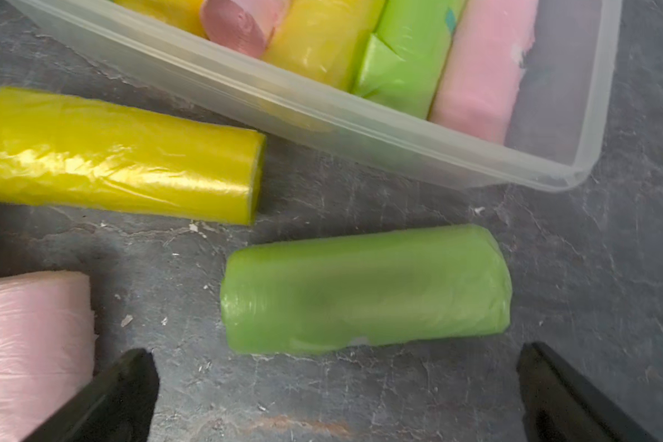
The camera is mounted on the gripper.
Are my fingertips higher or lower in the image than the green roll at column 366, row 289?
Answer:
lower
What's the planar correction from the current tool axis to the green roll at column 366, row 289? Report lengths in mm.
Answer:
15 millimeters to the right, then 43 millimeters down
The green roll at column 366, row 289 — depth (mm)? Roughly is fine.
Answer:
about 181 millimeters
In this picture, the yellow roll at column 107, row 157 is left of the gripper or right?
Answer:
left
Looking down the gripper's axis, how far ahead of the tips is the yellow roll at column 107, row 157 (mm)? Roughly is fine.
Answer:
about 92 millimeters
